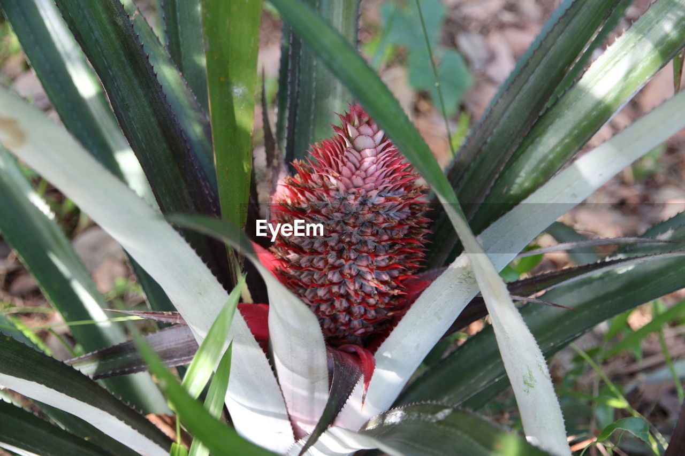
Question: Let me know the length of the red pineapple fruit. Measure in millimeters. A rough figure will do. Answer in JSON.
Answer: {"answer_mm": 140}

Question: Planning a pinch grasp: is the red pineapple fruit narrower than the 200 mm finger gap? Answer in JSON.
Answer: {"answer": true}

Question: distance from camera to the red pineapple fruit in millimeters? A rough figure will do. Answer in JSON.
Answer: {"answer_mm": 440}

